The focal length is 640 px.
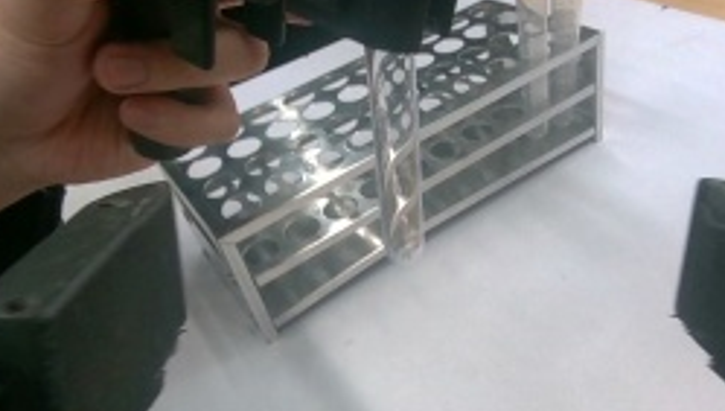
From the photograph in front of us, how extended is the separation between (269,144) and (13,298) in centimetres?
26.9

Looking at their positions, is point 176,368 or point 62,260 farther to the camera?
point 176,368

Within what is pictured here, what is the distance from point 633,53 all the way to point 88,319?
0.482 meters

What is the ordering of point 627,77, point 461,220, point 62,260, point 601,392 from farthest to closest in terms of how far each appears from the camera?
point 627,77 → point 461,220 → point 601,392 → point 62,260

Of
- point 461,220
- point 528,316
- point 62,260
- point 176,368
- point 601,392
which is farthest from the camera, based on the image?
point 461,220

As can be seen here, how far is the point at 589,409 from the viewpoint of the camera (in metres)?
0.257

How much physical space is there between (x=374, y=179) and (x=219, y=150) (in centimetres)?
8.4

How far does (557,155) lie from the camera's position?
39.5 centimetres

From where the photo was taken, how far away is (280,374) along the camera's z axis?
0.309 meters

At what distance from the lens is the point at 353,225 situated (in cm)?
32.4

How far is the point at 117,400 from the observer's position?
0.082 metres

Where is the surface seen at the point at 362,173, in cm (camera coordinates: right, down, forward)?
(0.0, -1.5, 31.0)

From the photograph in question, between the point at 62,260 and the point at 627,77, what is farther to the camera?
the point at 627,77

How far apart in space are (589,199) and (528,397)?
13.7 centimetres

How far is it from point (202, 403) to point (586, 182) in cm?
24.5

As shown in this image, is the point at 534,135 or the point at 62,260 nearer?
the point at 62,260

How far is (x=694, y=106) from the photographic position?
40.5cm

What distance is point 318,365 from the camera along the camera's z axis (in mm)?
308

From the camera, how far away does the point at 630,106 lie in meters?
0.421

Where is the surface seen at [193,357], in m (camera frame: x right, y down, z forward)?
(-0.088, 0.079, 0.332)

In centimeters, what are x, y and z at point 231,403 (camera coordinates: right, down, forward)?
(-6.2, 9.5, 30.3)

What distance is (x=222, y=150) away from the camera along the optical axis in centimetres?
34.2

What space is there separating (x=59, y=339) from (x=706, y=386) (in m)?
0.261
